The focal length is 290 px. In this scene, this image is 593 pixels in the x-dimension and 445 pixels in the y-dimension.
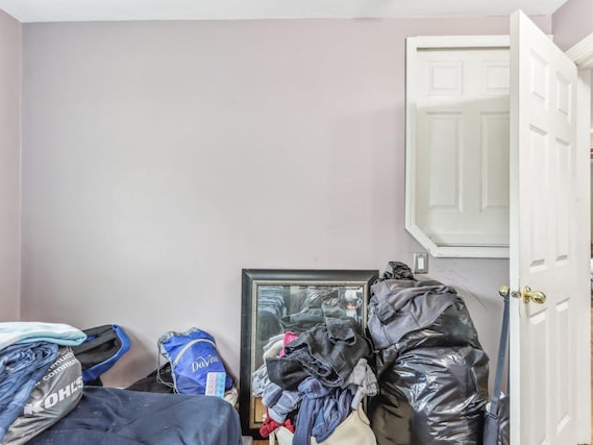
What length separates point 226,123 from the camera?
1788 millimetres

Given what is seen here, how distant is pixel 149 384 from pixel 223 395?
440 millimetres

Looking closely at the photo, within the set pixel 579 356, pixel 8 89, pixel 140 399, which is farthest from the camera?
pixel 8 89

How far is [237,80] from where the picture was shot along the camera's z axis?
178cm

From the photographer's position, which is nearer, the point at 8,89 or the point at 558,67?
the point at 558,67

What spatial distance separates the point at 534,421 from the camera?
3.90 ft

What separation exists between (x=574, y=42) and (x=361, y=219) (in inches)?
57.6

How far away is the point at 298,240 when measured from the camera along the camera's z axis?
5.79 feet

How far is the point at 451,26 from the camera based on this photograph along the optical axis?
5.53ft

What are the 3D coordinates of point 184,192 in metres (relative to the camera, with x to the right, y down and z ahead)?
(-0.67, -0.18, 1.80)

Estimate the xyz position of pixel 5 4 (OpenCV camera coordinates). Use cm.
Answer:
(-165, -124, 175)

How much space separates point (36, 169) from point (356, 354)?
7.07ft

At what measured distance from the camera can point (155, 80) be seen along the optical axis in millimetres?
1816

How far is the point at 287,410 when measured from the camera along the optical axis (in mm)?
1280

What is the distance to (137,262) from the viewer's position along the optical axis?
6.02 ft

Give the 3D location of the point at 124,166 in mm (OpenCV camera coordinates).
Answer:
(-1042, -343, 1835)

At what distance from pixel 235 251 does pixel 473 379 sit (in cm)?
137

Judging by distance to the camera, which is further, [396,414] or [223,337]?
[223,337]

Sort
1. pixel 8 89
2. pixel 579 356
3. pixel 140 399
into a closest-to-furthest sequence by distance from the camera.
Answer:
1. pixel 140 399
2. pixel 579 356
3. pixel 8 89

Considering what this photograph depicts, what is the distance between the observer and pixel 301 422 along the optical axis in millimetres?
1226

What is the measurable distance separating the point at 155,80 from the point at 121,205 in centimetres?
79

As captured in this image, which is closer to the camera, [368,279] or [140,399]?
[140,399]

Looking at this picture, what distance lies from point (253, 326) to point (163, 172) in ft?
3.52
